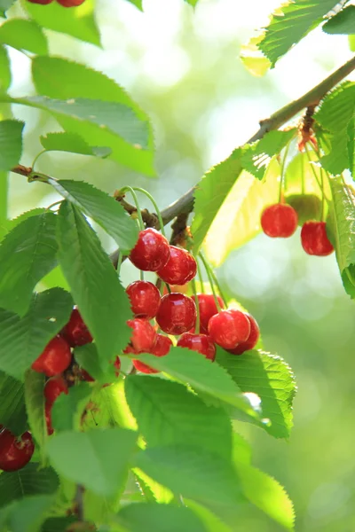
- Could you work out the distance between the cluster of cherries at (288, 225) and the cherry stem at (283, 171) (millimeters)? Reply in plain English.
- About 38 mm.
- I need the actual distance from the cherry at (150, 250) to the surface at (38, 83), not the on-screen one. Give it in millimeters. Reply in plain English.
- It's about 134 mm.
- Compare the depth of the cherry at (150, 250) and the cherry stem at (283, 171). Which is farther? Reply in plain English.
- I think the cherry stem.
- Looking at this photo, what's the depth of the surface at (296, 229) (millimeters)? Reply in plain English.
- 699 mm from the camera.
